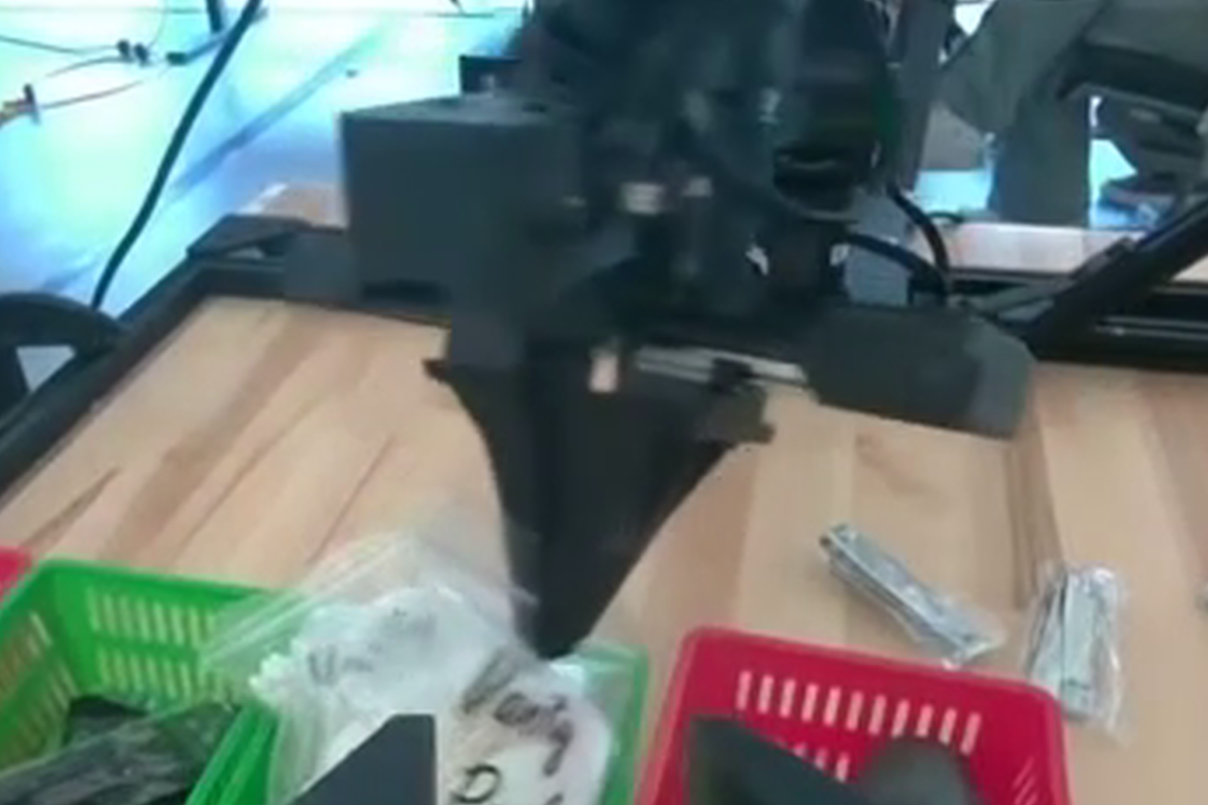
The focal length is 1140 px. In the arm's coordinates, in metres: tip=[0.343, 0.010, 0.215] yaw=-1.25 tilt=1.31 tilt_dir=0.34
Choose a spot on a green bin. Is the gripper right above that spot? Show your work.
Green bin: at (64, 666)
Going straight down, the gripper lands: below the picture
Offset right in the picture ≈ -0.179 m
Offset up in the picture ≈ 0.250 m
Picture right, in the arm's axes = (cos(yaw), sin(yaw)) = (cos(-1.25), sin(-1.25)) = (0.315, -0.949)
Picture up, in the arm's axes = (-sin(yaw), cos(yaw)) = (0.949, 0.315)
Move = offset right × picture right + offset up × picture up = -0.179 × (0.315, -0.949) + 0.250 × (0.949, 0.315) = (0.181, 0.249) m
Target = tip + move = (0.343, 0.010) + (0.181, 0.249) = (0.524, 0.259) m
Distance to move = √(0.181² + 0.249²) = 0.308 m
Lined up (within 0.02 m)? 0.308 ≥ 0.02, so no
